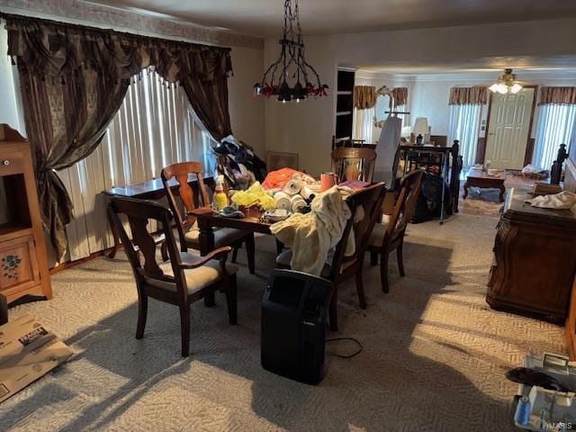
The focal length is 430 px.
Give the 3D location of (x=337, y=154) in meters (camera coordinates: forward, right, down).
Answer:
(4.38, 0.50, -0.62)

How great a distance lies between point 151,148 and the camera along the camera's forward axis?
4.57 m

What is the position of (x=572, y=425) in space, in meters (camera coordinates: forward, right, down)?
(1.68, 1.11, 0.81)

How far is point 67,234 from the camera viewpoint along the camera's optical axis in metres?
3.81

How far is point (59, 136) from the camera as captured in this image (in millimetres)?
3562

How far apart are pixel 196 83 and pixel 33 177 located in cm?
232

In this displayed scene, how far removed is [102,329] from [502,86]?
265 inches

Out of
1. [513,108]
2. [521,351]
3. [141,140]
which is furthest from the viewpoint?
[513,108]

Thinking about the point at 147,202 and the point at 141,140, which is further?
the point at 141,140

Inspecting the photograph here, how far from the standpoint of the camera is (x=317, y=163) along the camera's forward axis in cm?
596

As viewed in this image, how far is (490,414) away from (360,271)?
1196 mm

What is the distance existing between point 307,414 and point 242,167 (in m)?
3.39

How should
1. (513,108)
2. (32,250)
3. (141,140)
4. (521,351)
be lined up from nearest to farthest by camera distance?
(521,351) < (32,250) < (141,140) < (513,108)

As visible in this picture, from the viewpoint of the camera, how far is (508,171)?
923 cm

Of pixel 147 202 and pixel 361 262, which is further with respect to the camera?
pixel 361 262

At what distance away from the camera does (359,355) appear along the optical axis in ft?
8.50

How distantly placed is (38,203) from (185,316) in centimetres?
155

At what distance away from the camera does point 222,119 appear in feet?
17.3

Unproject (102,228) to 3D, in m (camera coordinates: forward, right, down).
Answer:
(4.14, -1.78, 0.12)

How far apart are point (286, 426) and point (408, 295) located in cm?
166

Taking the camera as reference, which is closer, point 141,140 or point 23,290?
point 23,290

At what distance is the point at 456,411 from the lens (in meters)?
2.14

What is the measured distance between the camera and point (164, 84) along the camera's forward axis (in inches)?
178
